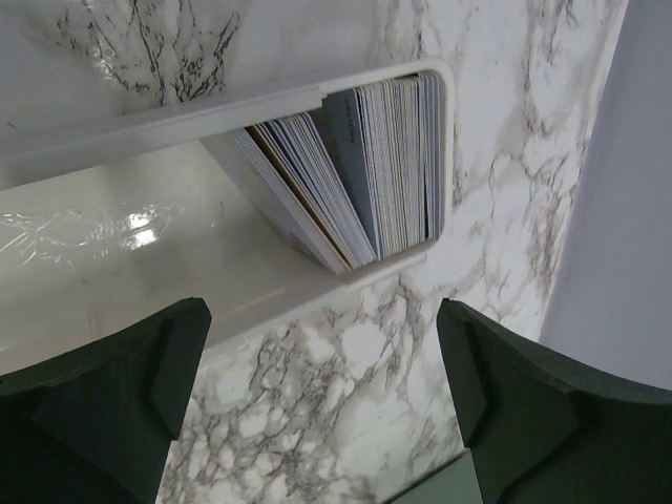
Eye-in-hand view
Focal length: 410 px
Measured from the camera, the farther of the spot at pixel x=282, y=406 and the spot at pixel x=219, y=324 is the spot at pixel x=282, y=406.
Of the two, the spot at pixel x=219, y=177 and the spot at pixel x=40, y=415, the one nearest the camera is the spot at pixel x=40, y=415.
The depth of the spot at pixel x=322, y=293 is 195 millimeters.
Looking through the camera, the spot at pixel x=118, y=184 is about 180 millimeters away.
